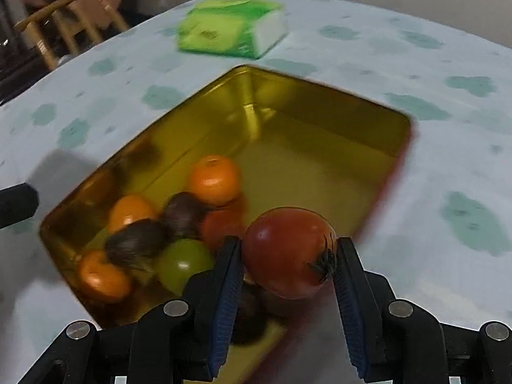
### If a scanner read the photo column by column starting from the right, which would it reach first: the red tomato at pixel [289, 252] or the green fruit at pixel [183, 263]?
the red tomato

### To move the red tomato at pixel [289, 252] onto the spot of the green fruit at pixel [183, 263] by the shortest path, which way does it go in the image, right or left?
left

### Shooting from very close at one fixed distance, which of the red tomato at pixel [289, 252] or the green tissue pack would need fewer photos stitched together to cover all of it?
the red tomato

